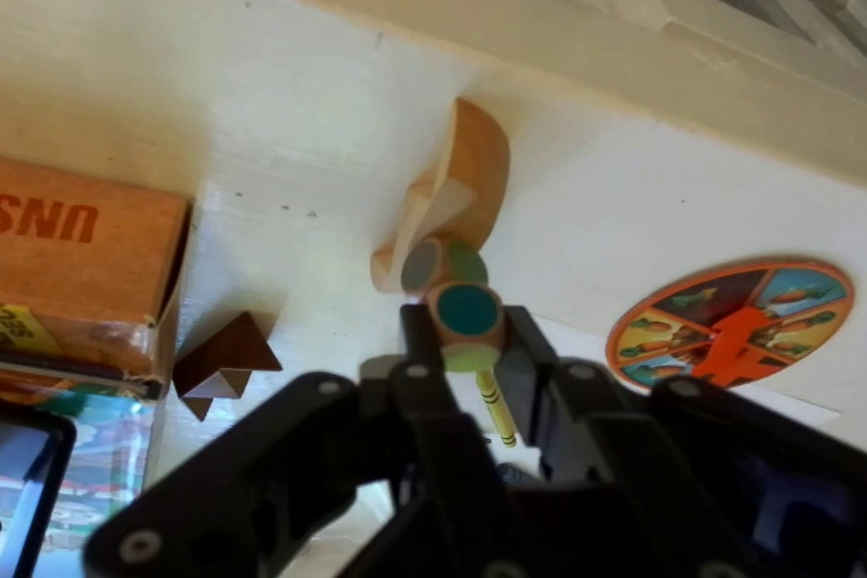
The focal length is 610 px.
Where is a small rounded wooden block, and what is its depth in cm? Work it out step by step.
Pixel: (465, 308)
Edges: (458, 282), (482, 370)
Apparent span = √((482 − 458)² + (370 − 282)²) = 91 px
Actual span ≈ 2.4 cm
Depth = focal length × actual span ÷ apparent span = 610 × 2.4 ÷ 91 = 16.1 cm
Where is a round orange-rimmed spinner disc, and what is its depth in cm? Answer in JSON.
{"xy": [680, 325], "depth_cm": 24.8}
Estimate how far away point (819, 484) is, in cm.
9.6
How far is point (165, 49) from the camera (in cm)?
16.0
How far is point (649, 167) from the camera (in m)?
0.19
